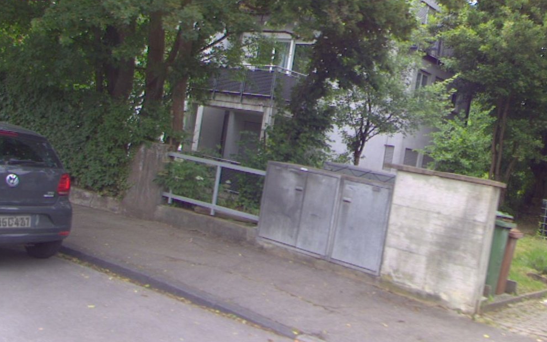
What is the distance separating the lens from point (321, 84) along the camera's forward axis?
34.4 feet

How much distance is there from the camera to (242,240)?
8.02 meters

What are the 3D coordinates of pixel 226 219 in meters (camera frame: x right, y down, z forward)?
(-0.68, 0.73, 8.66)

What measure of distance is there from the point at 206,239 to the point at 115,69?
389 cm

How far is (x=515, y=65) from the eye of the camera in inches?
685

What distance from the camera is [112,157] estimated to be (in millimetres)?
9623

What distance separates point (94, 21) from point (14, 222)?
299 centimetres

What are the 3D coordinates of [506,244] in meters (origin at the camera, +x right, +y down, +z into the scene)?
(3.00, 0.92, 6.66)

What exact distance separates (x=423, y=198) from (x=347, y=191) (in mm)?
1072

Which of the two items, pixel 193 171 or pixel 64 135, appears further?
pixel 64 135

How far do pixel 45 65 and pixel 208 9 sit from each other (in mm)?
3299

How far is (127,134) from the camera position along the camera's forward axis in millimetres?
9489

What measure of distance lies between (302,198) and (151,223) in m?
2.95

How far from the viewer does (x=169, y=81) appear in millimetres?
9353

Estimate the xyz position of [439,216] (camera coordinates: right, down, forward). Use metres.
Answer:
(1.91, 0.51, 6.07)

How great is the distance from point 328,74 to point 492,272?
5.41 meters

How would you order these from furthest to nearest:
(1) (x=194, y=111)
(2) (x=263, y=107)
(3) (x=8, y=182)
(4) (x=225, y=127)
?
(4) (x=225, y=127) > (1) (x=194, y=111) > (2) (x=263, y=107) > (3) (x=8, y=182)

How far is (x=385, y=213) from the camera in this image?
21.4 feet

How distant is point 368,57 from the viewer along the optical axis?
933cm

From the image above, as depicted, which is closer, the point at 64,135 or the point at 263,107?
the point at 64,135

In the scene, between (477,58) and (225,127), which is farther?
(225,127)

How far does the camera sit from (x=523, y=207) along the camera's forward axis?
22642 millimetres

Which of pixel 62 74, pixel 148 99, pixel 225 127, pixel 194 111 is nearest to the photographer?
pixel 62 74
